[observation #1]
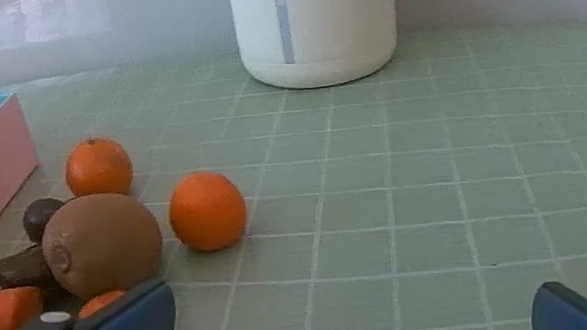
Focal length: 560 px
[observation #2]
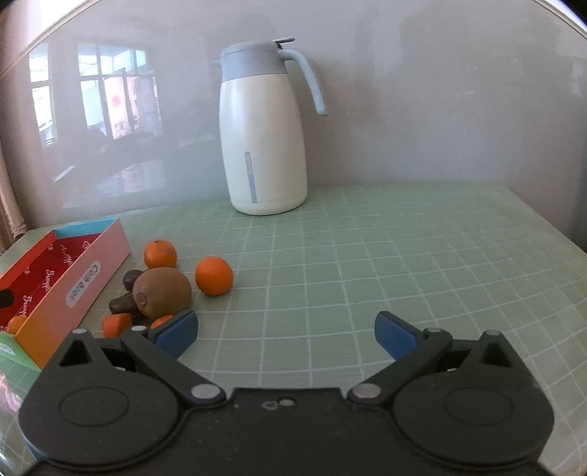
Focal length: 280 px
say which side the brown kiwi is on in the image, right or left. Left.
